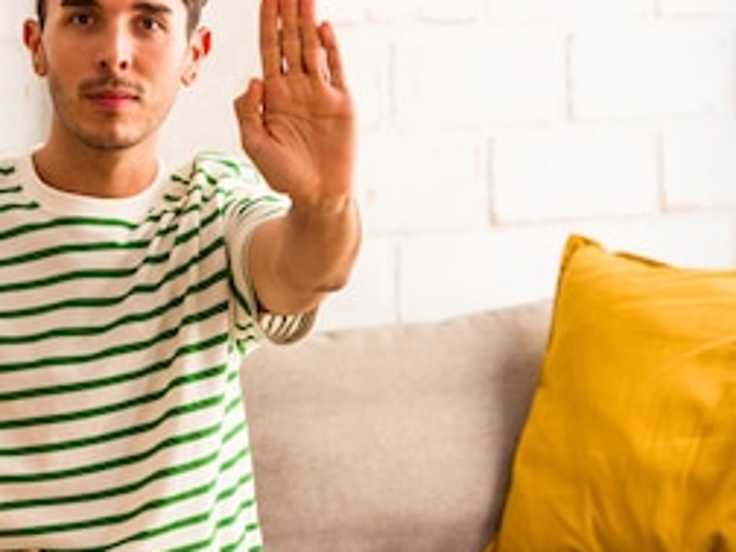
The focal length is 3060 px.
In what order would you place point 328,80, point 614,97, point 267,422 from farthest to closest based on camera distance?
point 614,97 → point 267,422 → point 328,80

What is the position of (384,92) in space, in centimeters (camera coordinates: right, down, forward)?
(2, -26, 431)

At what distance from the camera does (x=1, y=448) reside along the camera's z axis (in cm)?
310

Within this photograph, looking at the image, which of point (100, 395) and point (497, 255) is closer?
point (100, 395)

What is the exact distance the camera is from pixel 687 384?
3.85 metres

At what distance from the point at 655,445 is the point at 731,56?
1.00 m

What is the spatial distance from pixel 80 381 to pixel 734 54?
1805mm

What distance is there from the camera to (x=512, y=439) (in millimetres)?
3977

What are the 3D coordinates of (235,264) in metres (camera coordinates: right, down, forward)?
(-0.13, -0.01, 3.10)

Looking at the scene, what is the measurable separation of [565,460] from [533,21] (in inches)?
32.5

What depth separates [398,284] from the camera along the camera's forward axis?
14.2 ft

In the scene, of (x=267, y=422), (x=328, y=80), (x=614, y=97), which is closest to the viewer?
(x=328, y=80)

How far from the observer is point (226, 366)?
10.3ft

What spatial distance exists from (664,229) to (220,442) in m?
1.57

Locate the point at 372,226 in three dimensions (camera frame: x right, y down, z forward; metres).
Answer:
(0.01, -0.07, 4.31)

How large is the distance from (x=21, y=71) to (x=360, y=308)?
0.62 meters

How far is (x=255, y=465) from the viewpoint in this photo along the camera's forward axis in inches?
148

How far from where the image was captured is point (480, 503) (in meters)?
3.91

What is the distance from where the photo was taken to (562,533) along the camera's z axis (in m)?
3.85

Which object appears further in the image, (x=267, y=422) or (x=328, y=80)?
(x=267, y=422)

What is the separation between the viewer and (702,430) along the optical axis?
3.82m

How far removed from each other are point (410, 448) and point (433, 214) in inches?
22.8
